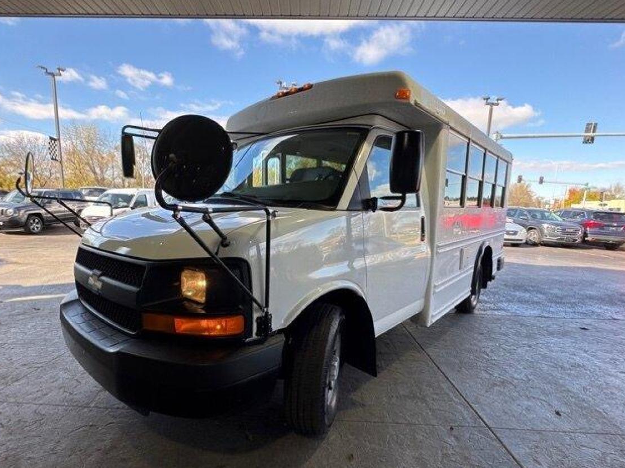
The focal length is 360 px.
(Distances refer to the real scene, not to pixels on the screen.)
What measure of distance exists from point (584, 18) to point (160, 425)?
983cm

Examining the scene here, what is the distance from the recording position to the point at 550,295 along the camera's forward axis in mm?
7178

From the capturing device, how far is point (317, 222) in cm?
226

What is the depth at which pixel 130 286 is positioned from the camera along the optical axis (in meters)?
1.97

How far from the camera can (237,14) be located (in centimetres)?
759

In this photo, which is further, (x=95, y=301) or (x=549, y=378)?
(x=549, y=378)

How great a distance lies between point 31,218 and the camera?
13.3 meters

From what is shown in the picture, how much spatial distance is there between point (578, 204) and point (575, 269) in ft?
246

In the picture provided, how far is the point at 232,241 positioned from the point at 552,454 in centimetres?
259

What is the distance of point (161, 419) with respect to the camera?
102 inches

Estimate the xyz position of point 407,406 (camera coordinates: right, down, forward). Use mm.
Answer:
(777, 1433, 2951)

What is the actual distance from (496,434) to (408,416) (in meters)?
0.62

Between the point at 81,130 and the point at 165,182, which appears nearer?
the point at 165,182

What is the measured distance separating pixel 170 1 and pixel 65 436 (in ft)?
25.0

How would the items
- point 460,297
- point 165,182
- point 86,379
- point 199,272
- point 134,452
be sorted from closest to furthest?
point 165,182 < point 199,272 < point 134,452 < point 86,379 < point 460,297

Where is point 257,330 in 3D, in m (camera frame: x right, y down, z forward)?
(-0.30, 0.52, 1.90)

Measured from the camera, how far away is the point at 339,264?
245 centimetres

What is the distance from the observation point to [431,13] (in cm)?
744

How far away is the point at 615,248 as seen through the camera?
56.7 feet

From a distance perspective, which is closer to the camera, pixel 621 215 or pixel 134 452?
pixel 134 452

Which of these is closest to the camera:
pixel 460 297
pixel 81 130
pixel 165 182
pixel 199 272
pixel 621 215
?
pixel 165 182

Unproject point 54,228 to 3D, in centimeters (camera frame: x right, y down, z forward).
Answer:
(-1120, -21, 1530)

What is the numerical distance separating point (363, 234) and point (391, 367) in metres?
1.75
